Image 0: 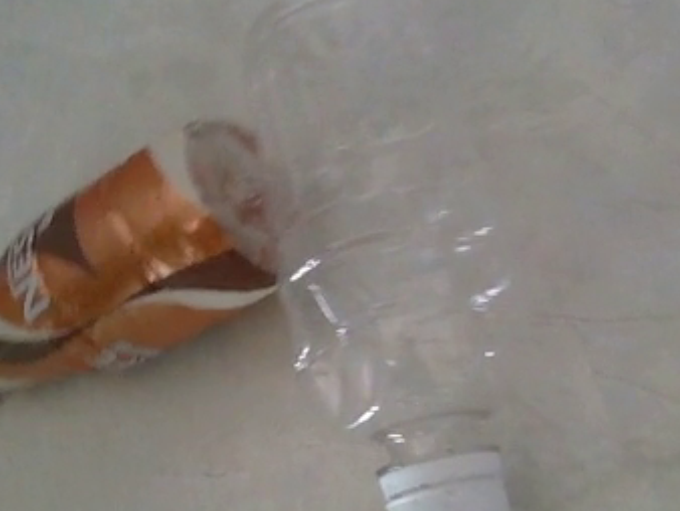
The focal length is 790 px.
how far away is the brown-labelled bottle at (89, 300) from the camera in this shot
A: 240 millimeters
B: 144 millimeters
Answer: A: 240 millimeters
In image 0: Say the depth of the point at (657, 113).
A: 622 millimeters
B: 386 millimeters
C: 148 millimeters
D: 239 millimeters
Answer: D: 239 millimeters
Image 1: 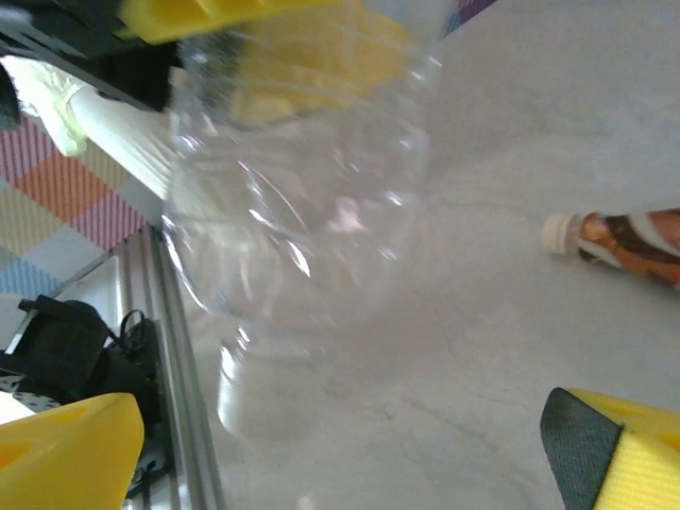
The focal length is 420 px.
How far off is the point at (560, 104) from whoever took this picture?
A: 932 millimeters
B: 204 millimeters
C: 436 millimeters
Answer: C: 436 millimeters
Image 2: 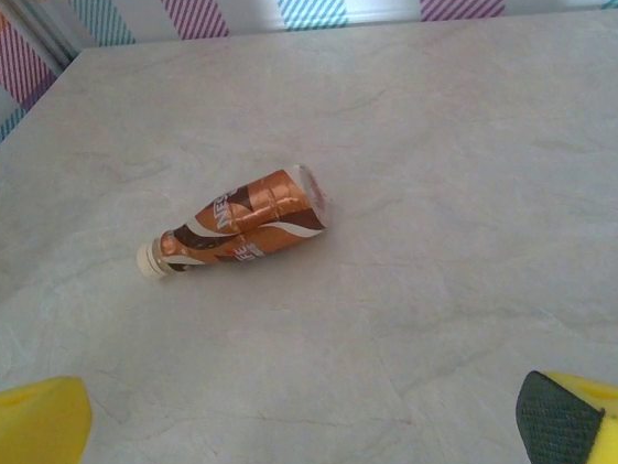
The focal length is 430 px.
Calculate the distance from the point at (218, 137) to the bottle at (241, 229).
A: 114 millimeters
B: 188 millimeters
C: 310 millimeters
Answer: B: 188 millimeters
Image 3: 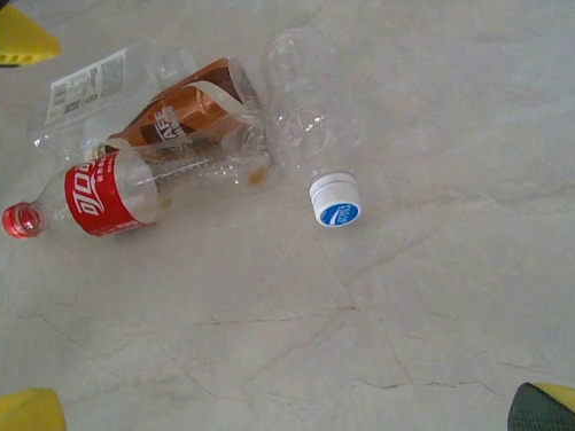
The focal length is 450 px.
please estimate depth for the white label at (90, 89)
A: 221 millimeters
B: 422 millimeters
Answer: B: 422 millimeters
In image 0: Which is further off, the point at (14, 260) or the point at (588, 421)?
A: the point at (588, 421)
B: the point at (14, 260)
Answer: B: the point at (14, 260)
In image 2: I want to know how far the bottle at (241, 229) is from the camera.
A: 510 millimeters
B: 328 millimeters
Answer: B: 328 millimeters
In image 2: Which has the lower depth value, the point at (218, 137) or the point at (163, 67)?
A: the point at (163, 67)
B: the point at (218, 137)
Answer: B: the point at (218, 137)
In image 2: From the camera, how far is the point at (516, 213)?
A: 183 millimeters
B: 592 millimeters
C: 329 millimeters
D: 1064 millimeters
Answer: C: 329 millimeters
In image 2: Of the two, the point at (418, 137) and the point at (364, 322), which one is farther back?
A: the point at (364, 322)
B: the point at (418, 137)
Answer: B: the point at (418, 137)
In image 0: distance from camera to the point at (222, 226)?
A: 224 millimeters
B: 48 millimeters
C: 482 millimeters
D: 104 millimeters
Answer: A: 224 millimeters
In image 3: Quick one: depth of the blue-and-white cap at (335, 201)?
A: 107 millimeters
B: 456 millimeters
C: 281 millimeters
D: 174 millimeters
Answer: C: 281 millimeters
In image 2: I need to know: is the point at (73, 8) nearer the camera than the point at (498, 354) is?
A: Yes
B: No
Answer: B: No
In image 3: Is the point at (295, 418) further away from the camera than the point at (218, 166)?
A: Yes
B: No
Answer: B: No
